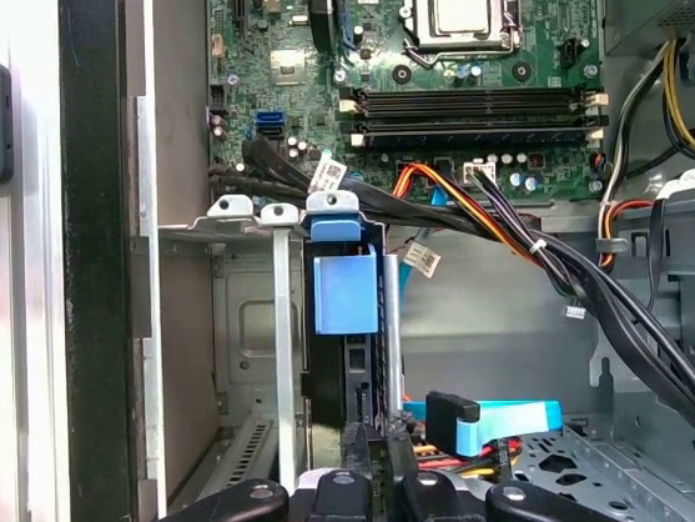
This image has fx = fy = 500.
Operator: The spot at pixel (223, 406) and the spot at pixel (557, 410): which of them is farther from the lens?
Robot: The spot at pixel (223, 406)
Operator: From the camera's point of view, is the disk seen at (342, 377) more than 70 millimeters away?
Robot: Yep
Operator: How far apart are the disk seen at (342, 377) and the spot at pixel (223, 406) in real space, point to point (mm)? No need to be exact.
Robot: Roughly 173 millimeters
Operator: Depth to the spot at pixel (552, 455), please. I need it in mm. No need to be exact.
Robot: Roughly 287 millimeters
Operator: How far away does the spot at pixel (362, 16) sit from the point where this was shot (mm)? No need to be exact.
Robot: Roughly 307 millimeters
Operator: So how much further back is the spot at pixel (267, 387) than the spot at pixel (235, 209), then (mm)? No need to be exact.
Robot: Roughly 156 millimeters
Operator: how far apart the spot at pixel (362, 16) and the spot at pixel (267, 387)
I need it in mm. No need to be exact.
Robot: Roughly 244 millimeters
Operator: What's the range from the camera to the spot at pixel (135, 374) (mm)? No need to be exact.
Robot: Roughly 154 millimeters
